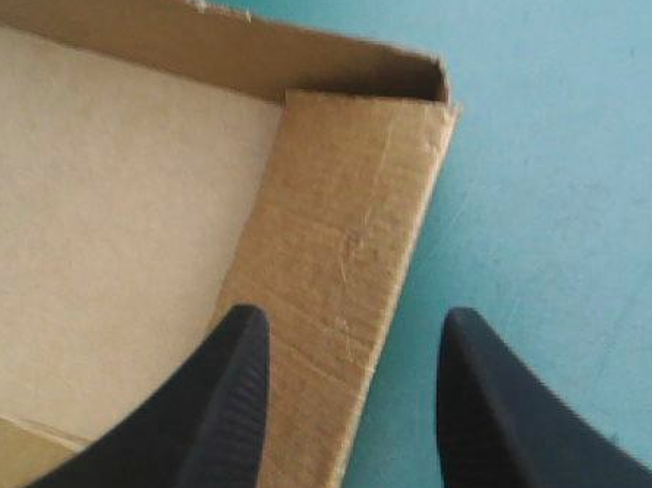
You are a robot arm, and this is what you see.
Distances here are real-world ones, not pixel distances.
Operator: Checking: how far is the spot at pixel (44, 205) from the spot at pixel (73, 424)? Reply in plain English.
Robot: The straight-line distance between the spot at pixel (44, 205) and the spot at pixel (73, 424) is 96 mm.
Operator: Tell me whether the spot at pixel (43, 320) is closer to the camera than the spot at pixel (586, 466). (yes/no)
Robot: no
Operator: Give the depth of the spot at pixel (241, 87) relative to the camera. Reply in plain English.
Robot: The distance between the lens and the spot at pixel (241, 87) is 313 mm.
